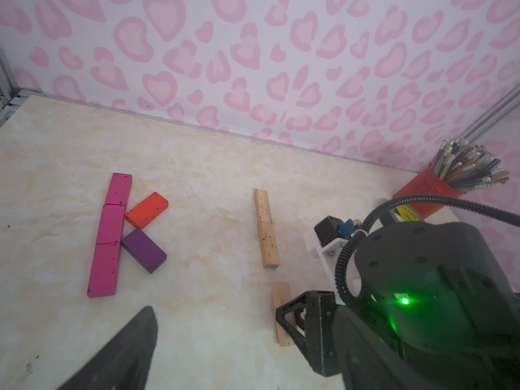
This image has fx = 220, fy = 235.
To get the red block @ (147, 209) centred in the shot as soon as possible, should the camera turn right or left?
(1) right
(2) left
2
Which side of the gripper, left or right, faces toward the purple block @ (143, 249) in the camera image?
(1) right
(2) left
2
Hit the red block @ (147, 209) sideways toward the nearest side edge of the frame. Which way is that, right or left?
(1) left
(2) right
1
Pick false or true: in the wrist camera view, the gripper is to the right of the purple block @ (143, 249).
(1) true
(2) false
1
